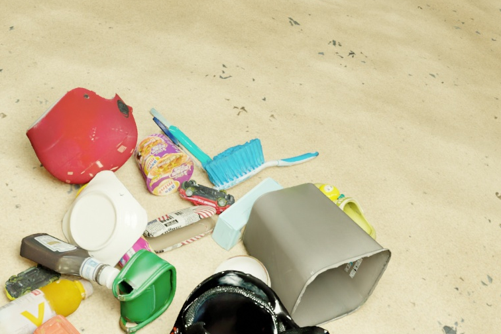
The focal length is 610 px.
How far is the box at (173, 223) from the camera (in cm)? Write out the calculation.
Edges: (144, 239), (217, 215)
Actual span across the view ≈ 15.3 cm
Span in the image = √((217 − 144)² + (239 − 215)²) = 77 px
Depth = focal length × actual span / span in the image = 610 × 15.3 / 77 = 121.2 cm
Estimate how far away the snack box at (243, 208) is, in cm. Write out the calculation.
Edges: (271, 178), (217, 244)
Actual span across the view ≈ 17.8 cm
Span in the image = √((271 − 217)² + (244 − 178)²) = 85 px
Depth = focal length × actual span / span in the image = 610 × 17.8 / 85 = 127.7 cm
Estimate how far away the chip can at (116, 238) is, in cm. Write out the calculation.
Edges: (128, 191), (80, 246)
Actual span across the view ≈ 14.2 cm
Span in the image = √((128 − 80)² + (246 − 191)²) = 73 px
Depth = focal length × actual span / span in the image = 610 × 14.2 / 73 = 118.7 cm
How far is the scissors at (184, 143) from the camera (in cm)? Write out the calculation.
Edges: (150, 112), (206, 163)
Actual span across the view ≈ 16.8 cm
Span in the image = √((206 − 150)² + (163 − 112)²) = 76 px
Depth = focal length × actual span / span in the image = 610 × 16.8 / 76 = 134.8 cm
